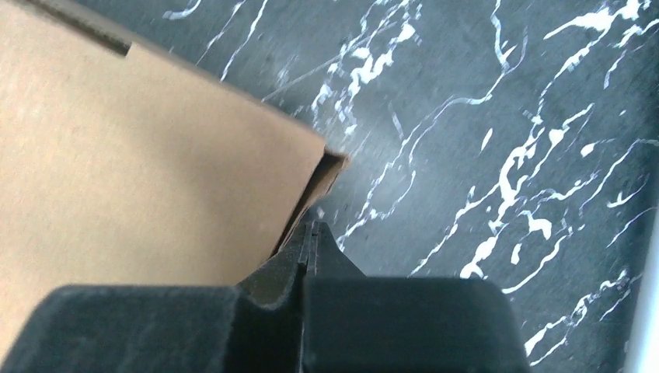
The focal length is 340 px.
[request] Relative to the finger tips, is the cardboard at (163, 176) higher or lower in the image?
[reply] higher
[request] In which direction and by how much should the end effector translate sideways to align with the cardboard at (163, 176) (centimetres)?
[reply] left by 4.1
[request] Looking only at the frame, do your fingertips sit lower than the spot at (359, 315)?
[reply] no
